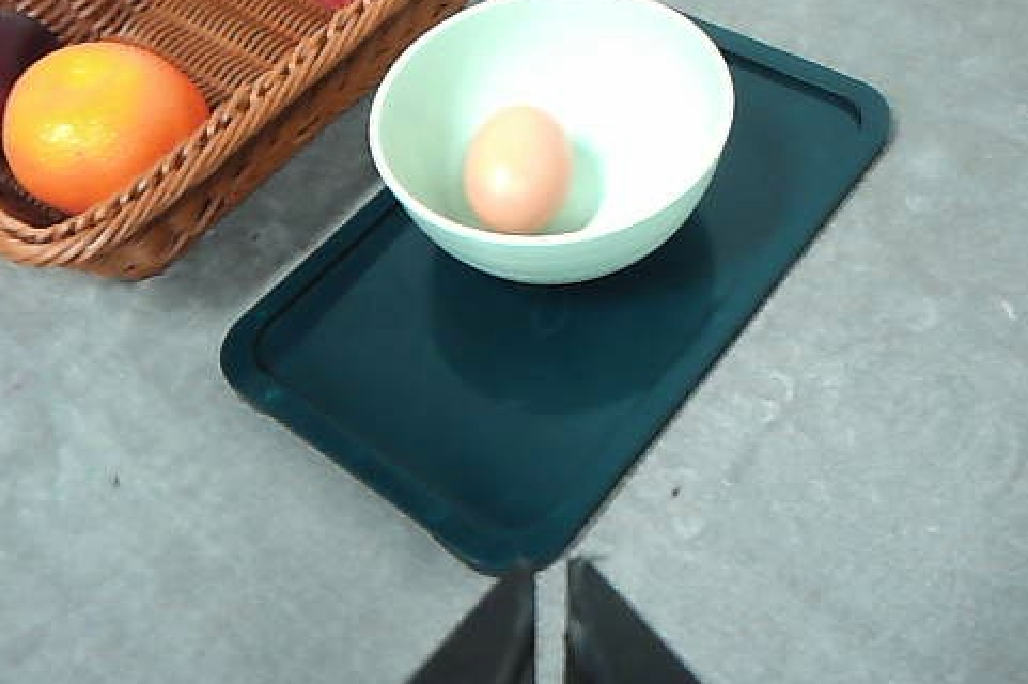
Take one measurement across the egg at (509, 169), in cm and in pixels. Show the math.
True size ~ 4.1 cm
Endpoints: (464, 169), (569, 169)
Apparent size = 569 - 464 = 105 px
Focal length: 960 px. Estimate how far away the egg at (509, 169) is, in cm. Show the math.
Distance = focal length * true size / apparent size = 960 * 4.1 / 105 = 37.5 cm
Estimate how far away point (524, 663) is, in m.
0.098
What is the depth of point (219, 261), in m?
0.410
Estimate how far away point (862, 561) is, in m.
0.315
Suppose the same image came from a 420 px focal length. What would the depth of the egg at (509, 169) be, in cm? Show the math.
Distance = focal length * true size / apparent size = 420 * 4.1 / 105 = 16.4 cm
